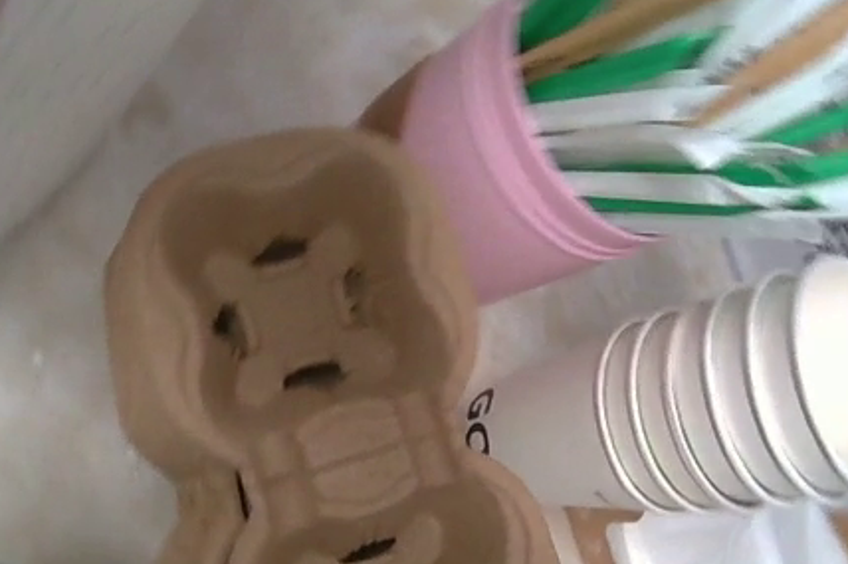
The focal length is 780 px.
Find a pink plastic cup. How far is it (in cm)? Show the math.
Location: (526, 232)
Edges: (443, 50), (569, 272)
Size in pixels = √((569 - 443)² + (272 - 50)²) = 255 px
Real size ≈ 9.4 cm
Distance from the camera = focal length · real size / size in pixels = 780 · 9.4 / 255 = 28.8 cm
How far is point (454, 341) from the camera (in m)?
0.26
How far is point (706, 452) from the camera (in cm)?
28.2
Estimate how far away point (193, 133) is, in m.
0.35
